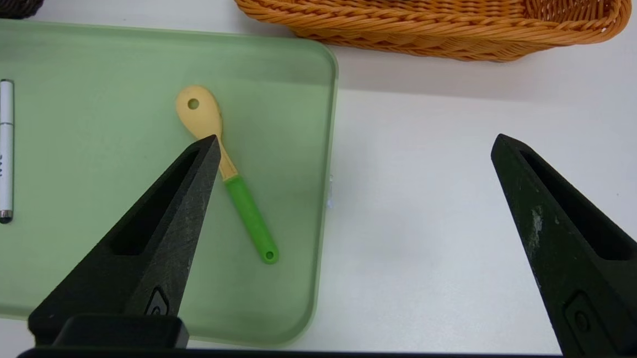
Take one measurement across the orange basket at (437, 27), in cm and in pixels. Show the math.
Actual span ≈ 28.1 cm
Edges: (242, 11), (631, 11)
Span in pixels = 631 − 242 = 389 px
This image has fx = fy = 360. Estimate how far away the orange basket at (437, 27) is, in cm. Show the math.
Depth = focal length × actual span ÷ span in pixels = 360 × 28.1 ÷ 389 = 26.0 cm
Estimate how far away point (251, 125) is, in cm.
33.0
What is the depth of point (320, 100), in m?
0.335
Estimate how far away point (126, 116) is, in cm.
33.5
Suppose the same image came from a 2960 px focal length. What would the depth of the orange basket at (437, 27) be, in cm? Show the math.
Depth = focal length × actual span ÷ span in pixels = 2960 × 28.1 ÷ 389 = 213.8 cm
